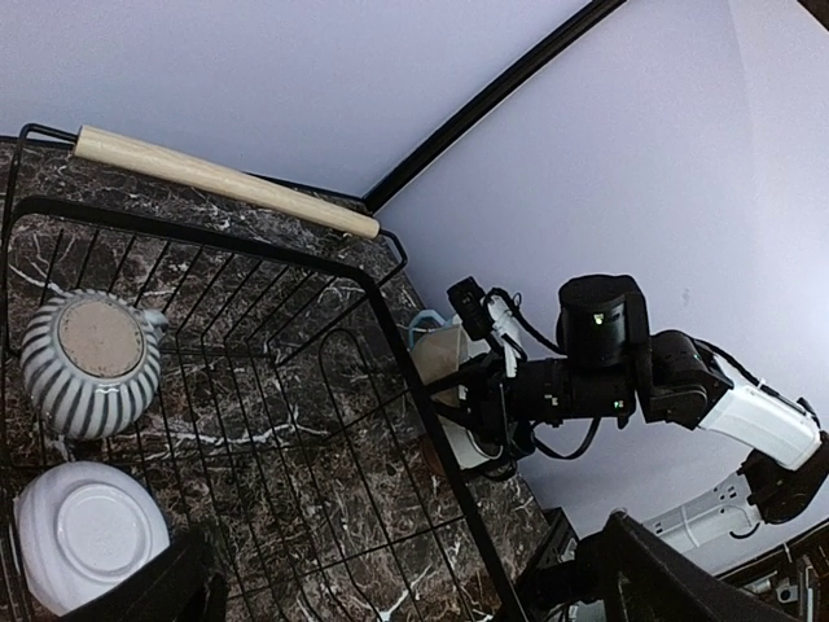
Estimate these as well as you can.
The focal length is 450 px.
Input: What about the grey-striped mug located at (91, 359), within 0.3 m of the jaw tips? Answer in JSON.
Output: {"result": true}
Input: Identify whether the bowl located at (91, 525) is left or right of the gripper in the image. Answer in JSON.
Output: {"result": "left"}
